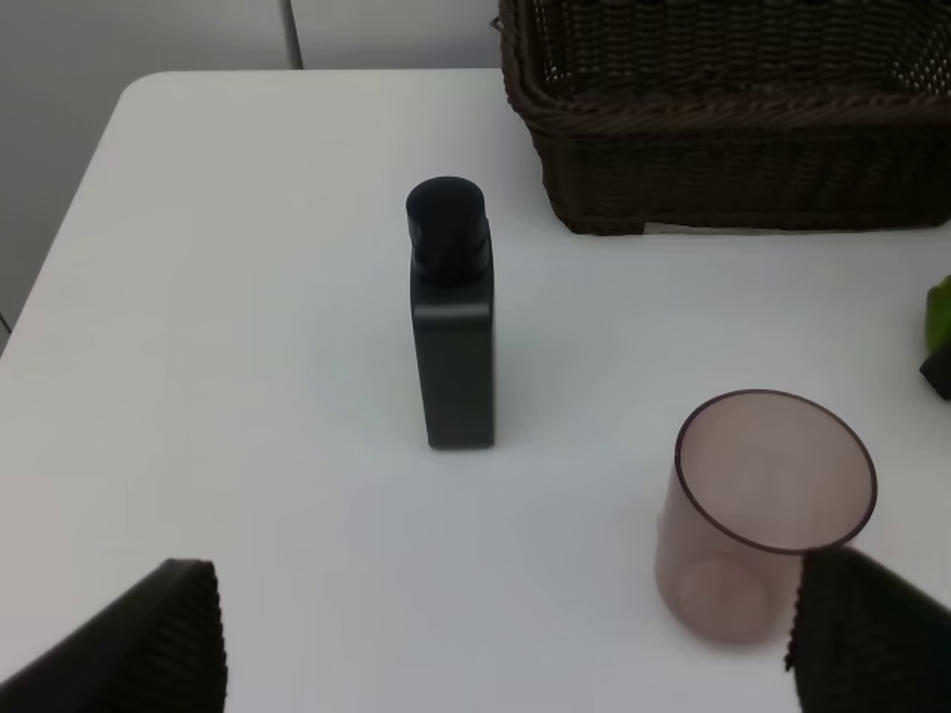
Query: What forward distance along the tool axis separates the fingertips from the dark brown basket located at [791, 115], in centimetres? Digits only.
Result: 35.1
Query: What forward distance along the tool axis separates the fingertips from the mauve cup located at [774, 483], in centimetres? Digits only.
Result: 20.3
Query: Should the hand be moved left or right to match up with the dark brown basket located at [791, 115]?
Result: right
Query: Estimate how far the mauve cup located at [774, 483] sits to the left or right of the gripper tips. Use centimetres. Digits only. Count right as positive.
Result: 11.1
